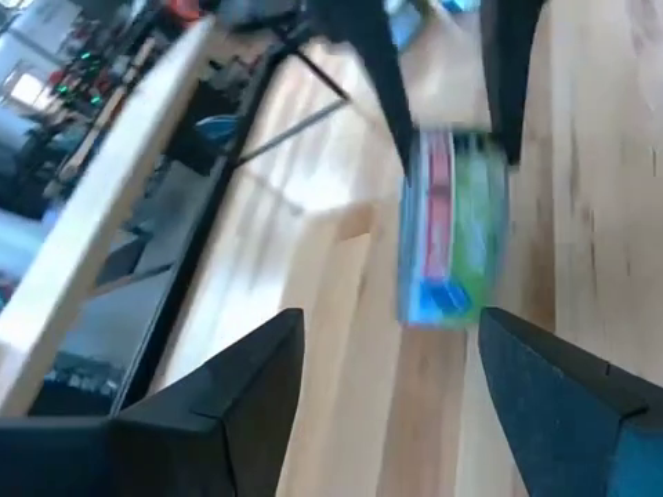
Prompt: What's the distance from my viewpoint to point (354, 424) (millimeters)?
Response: 248

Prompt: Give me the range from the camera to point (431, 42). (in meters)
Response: 0.389

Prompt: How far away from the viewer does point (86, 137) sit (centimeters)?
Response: 341.7

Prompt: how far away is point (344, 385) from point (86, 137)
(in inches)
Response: 147.7

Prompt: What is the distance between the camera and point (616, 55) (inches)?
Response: 9.3

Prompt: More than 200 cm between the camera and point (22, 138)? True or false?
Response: true

